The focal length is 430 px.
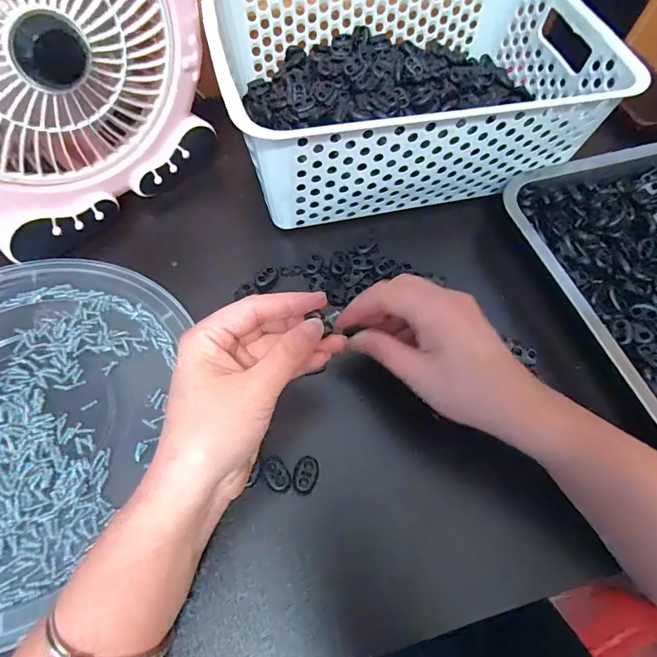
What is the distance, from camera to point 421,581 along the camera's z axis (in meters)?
0.325

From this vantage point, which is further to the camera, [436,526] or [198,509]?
[436,526]

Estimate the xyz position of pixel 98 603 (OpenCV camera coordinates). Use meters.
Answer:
(-0.100, 0.119, 0.193)

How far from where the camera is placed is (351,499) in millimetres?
340

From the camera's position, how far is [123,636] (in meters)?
0.191

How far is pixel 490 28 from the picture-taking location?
45.2 cm

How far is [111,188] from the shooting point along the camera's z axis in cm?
35.6

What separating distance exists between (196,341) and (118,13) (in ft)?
0.817

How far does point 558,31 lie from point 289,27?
255mm

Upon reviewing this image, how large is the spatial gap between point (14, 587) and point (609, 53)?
555 mm

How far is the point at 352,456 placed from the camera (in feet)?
1.141

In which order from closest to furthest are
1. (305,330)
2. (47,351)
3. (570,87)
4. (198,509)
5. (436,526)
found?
(198,509) → (305,330) → (47,351) → (436,526) → (570,87)

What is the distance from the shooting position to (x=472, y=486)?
1.108 ft

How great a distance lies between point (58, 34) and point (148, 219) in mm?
147

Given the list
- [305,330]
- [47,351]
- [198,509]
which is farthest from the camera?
[47,351]

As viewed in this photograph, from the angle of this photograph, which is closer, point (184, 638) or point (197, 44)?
point (184, 638)

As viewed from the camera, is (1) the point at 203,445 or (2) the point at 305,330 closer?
(1) the point at 203,445

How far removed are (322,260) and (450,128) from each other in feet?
0.452

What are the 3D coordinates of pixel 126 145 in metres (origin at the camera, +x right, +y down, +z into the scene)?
(-0.172, -0.156, 0.353)

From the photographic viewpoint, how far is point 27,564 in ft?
0.812

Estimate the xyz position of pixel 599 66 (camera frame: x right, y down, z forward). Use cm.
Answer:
(22.8, -22.1, 35.4)

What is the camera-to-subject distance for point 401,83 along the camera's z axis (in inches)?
15.06

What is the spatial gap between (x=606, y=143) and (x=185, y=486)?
55.9 cm
